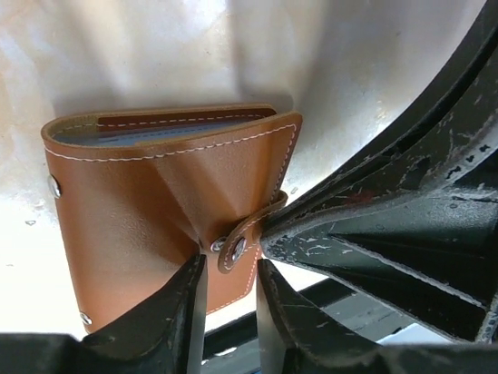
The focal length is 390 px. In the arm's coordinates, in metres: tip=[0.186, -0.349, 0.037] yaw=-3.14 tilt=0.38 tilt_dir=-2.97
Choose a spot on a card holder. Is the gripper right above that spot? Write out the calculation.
Card holder: at (138, 209)
Going straight down, the gripper lands at: (224, 260)
Error right in the image ≈ -0.028 m
Error up in the image ≈ 0.036 m
Image right, in the arm's axes = (cos(yaw), sin(yaw)) = (cos(-3.14), sin(-3.14)) = (-1.000, -0.002)
Image up, in the arm's axes = (-sin(yaw), cos(yaw)) = (0.002, -1.000)
Move = error right * image right + error up * image up = -0.028 * (-1.000, -0.002) + 0.036 * (0.002, -1.000) = (0.028, -0.036) m
New position = tip + move = (0.186, -0.349) + (0.028, -0.036) = (0.214, -0.385) m
Length of the move = sqrt(0.028^2 + (-0.036)^2) = 0.046 m
Lined up (within 0.02 m)? 0.046 >= 0.02, so no
